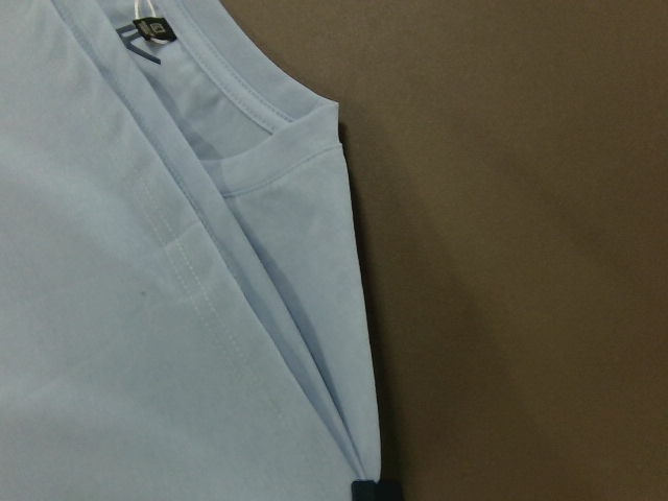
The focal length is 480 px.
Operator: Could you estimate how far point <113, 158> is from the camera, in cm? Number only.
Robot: 22.7
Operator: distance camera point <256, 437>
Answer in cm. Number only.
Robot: 19.2
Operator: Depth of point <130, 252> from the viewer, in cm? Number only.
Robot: 22.0
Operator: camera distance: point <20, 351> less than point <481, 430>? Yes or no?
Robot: no
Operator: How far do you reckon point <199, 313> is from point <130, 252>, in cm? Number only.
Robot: 4.5
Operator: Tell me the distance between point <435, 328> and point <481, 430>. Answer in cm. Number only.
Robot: 4.1
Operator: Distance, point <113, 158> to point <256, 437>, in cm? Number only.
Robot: 14.3
